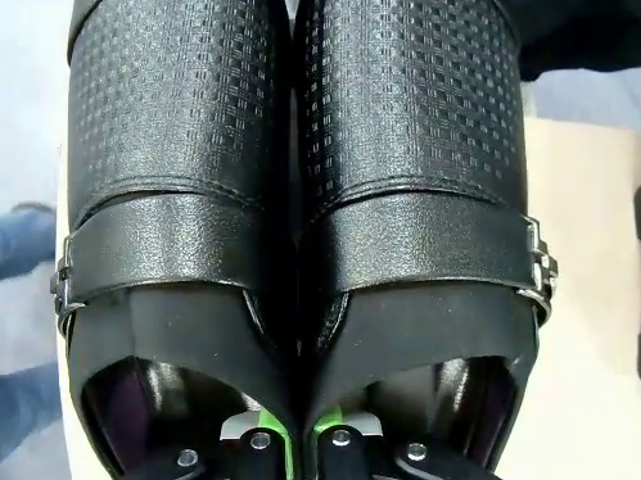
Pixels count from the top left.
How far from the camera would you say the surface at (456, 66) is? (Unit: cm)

11.6 centimetres

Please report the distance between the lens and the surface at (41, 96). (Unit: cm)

124.6 centimetres

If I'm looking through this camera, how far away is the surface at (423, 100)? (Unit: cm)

11.4 centimetres

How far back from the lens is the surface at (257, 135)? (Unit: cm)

12.1 centimetres

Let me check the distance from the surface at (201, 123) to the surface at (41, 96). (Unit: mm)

1480 millimetres

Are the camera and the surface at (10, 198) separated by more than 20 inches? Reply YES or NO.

YES

